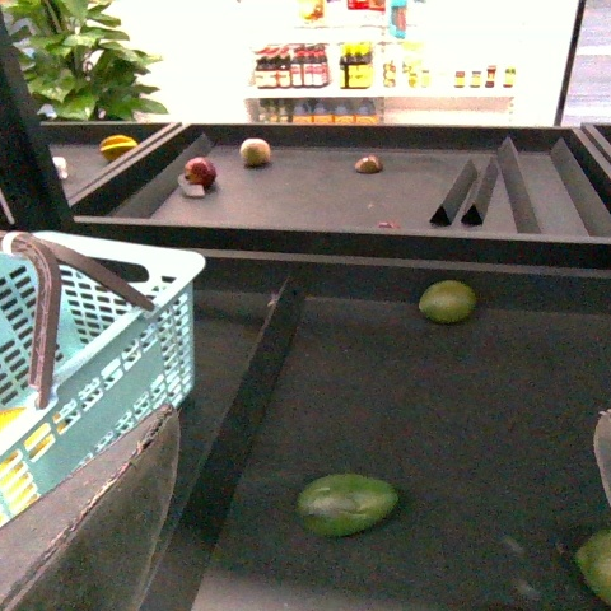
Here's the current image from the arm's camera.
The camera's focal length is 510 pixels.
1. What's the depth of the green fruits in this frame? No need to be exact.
20 inches
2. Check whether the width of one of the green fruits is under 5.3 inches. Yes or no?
yes
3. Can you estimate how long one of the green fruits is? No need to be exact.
4 inches
